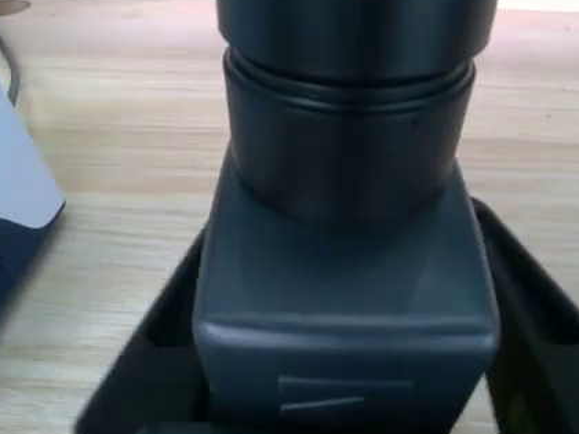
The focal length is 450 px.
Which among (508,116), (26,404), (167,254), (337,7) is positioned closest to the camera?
(337,7)

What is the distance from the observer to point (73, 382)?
5.98 inches

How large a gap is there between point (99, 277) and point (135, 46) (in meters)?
0.23

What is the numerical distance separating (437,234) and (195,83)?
270 millimetres

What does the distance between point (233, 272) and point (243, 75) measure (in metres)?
0.03

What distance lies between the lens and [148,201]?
217 millimetres

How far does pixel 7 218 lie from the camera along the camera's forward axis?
17.2 cm

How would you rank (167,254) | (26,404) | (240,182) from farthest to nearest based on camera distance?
(167,254) → (26,404) → (240,182)

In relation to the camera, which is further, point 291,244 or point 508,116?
point 508,116

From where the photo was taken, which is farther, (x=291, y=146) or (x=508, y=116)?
(x=508, y=116)

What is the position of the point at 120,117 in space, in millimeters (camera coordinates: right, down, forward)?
(-101, -59, 274)

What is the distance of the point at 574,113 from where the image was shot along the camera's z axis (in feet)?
0.87

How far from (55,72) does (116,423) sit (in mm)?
320

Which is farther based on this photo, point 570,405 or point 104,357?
point 104,357

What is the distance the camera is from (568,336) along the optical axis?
7.4 centimetres

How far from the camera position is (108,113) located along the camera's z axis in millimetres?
278

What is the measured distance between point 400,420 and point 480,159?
0.660 feet

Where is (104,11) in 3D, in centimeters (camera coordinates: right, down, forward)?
(-16.2, -18.0, 40.4)

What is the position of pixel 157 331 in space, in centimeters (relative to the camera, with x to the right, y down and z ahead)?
(-2.3, 2.0, 8.0)

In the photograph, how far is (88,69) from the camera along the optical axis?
12.74 inches

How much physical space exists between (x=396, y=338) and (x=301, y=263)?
16 millimetres

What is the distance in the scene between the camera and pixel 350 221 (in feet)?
0.22

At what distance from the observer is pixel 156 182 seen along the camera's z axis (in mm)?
228
